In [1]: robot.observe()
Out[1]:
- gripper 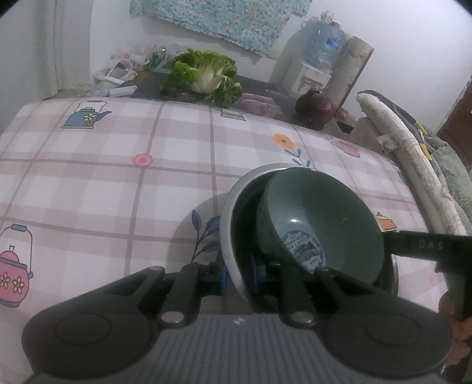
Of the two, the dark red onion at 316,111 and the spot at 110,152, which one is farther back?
The dark red onion at 316,111
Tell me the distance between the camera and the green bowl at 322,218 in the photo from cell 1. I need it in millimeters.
About 197 mm
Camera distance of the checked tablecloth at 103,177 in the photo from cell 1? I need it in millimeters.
About 184 mm
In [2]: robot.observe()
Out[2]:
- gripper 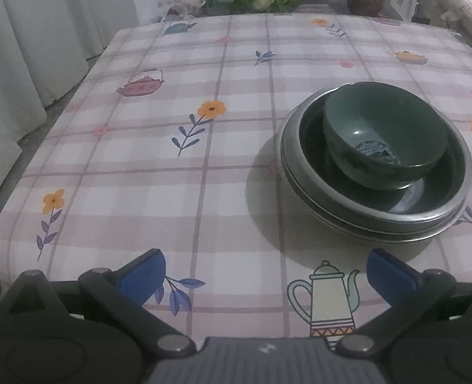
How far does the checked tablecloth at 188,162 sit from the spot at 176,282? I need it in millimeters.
About 134 mm
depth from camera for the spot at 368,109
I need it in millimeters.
About 285 mm
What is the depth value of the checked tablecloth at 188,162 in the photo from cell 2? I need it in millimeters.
About 328 mm
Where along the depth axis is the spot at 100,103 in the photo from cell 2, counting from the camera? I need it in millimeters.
About 421 mm
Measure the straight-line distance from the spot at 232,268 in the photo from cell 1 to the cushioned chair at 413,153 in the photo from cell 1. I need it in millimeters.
About 560 mm
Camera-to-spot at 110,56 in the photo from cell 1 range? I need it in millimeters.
About 1161 mm
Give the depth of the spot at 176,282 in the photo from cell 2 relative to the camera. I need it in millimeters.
About 245 mm
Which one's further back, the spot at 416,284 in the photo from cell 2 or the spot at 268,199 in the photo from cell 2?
The spot at 268,199 in the photo from cell 2
